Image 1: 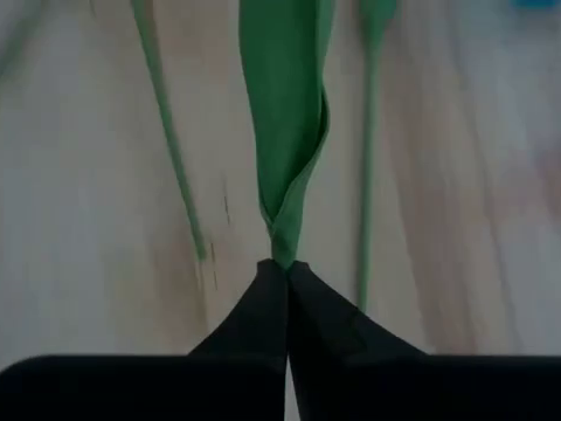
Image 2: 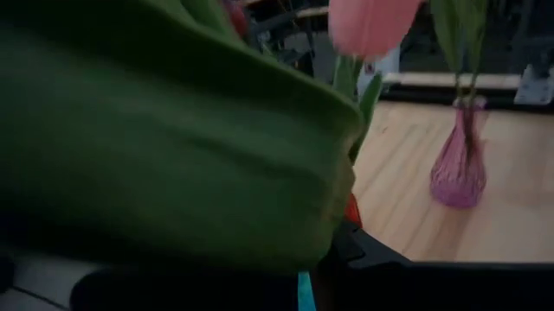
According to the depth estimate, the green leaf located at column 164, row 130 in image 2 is 56 mm from the camera.
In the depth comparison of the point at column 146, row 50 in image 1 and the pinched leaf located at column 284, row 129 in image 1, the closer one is the pinched leaf located at column 284, row 129 in image 1.
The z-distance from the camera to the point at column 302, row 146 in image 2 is 68 mm.
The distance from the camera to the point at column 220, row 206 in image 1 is 187 mm.
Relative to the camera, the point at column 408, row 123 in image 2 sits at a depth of 592 mm.
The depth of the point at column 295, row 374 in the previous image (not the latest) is 87 mm.
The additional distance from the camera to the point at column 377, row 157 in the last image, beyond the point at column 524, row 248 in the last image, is 203 mm.
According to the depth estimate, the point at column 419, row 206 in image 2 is 405 mm from the camera.
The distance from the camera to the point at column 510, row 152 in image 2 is 454 mm.
